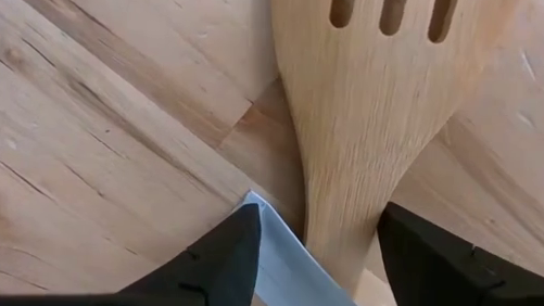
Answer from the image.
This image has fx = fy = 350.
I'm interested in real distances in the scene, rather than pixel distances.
the spot at x=409, y=227 distance from the spot at x=70, y=41: 3.9 inches
the white knife blade at x=300, y=284 to the light wooden slotted turner at x=393, y=89 straight line: 2.6 inches
the white knife blade at x=300, y=284 camera range: 4.4 inches
